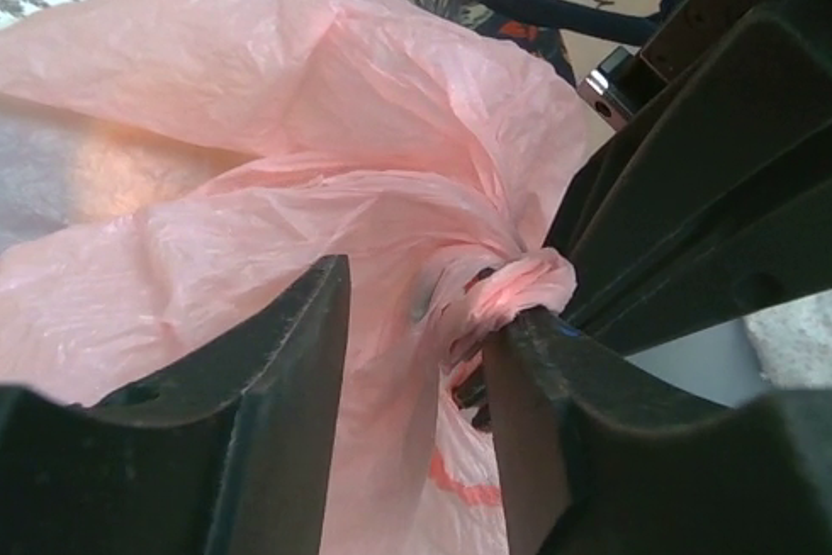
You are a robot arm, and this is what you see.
Distance from the jaw tips to the pink bag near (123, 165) along the approach axis?
approximately 79 mm
Q: lateral offset of the pink bag from the end effector's fingertips.
106 mm left
